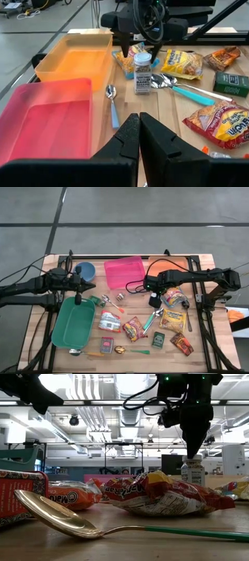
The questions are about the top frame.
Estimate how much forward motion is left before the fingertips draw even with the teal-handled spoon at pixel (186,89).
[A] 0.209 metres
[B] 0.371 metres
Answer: B
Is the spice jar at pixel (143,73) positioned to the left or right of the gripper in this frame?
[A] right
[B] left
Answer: A
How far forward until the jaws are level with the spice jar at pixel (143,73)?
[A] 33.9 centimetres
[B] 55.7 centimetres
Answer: A
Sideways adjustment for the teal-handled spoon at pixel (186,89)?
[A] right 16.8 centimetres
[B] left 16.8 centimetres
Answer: A
